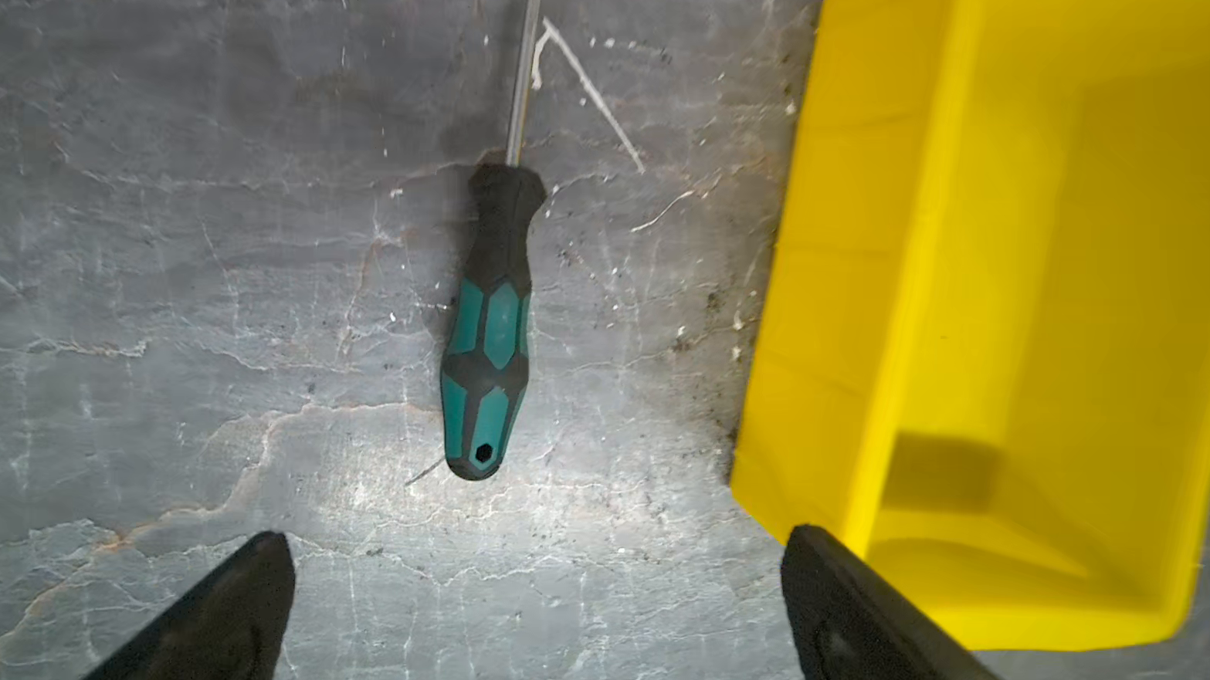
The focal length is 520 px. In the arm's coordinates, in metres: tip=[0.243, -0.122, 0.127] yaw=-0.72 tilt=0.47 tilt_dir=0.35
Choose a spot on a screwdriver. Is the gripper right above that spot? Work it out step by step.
Screwdriver: at (482, 371)
Going straight down, the gripper lands at: (474, 417)
Offset right in the image ~ 0.003 m
Offset up in the image ~ 0.015 m
Image right, in the arm's axes = (cos(yaw), sin(yaw)) = (cos(-0.72), sin(-0.72)) = (0.752, -0.659)
Image up, in the arm's axes = (-sin(yaw), cos(yaw)) = (0.659, 0.752)
Move = offset right * image right + offset up * image up = 0.003 * (0.752, -0.659) + 0.015 * (0.659, 0.752) = (0.012, 0.009) m
New position = tip + move = (0.243, -0.122) + (0.012, 0.009) = (0.255, -0.113) m
Length of the move = sqrt(0.012**2 + 0.009**2) = 0.015 m
Lined up (within 0.02 m)? 0.015 < 0.02, so yes
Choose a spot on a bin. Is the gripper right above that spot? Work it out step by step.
Bin: at (1028, 232)
Going straight down, the gripper lands at: (474, 417)
Offset right in the image ~ 0.292 m
Offset up in the image ~ 0.061 m
Image right, in the arm's axes = (cos(yaw), sin(yaw)) = (cos(-0.72), sin(-0.72)) = (0.752, -0.659)
Image up, in the arm's axes = (-sin(yaw), cos(yaw)) = (0.659, 0.752)
Move = offset right * image right + offset up * image up = 0.292 * (0.752, -0.659) + 0.061 * (0.659, 0.752) = (0.260, -0.147) m
New position = tip + move = (0.243, -0.122) + (0.260, -0.147) = (0.503, -0.269) m
Length of the move = sqrt(0.260**2 + (-0.147)**2) = 0.299 m
Lined up (within 0.02 m)? 0.299 >= 0.02, so no
